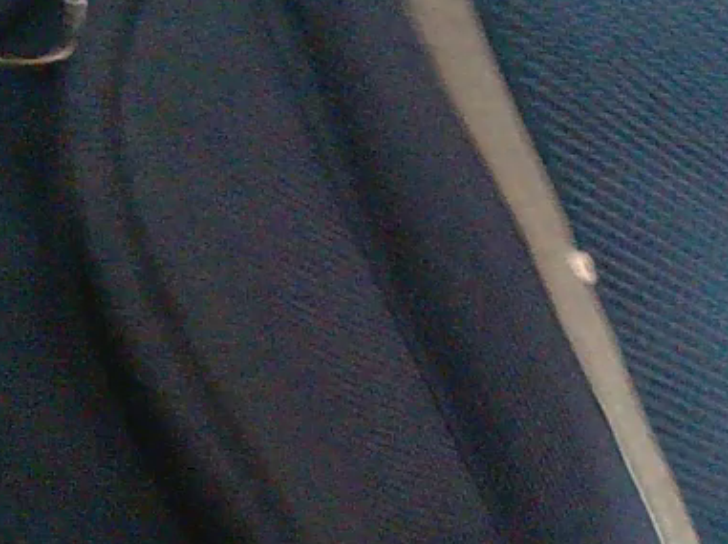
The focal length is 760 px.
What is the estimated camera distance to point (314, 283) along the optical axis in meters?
0.084

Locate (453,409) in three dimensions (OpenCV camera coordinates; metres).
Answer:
(0.011, 0.017, 0.090)

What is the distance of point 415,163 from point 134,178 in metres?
0.032

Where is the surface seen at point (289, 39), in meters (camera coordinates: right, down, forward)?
(-0.008, -0.026, 0.088)

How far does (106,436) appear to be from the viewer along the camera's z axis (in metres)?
0.083

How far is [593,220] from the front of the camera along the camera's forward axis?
9.7 centimetres

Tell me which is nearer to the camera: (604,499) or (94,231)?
(94,231)

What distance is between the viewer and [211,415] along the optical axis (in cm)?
7.4

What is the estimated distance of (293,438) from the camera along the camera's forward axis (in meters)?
0.078

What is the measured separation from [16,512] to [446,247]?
5.6cm

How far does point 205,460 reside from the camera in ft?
0.238

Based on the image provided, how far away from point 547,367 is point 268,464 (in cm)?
3.8

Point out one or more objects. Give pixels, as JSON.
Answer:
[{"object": "small metal ring", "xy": [31, 16]}]

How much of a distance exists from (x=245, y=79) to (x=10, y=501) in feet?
0.172

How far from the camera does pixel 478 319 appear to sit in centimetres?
9.1

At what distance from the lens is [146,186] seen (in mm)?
78
